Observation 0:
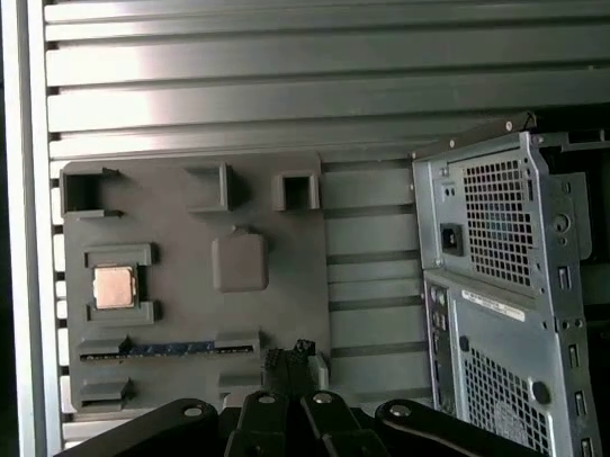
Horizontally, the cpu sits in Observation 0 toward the left.
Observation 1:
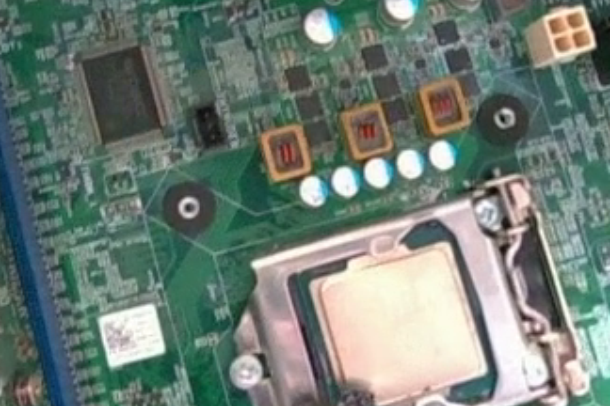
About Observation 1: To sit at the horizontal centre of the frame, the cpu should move left.
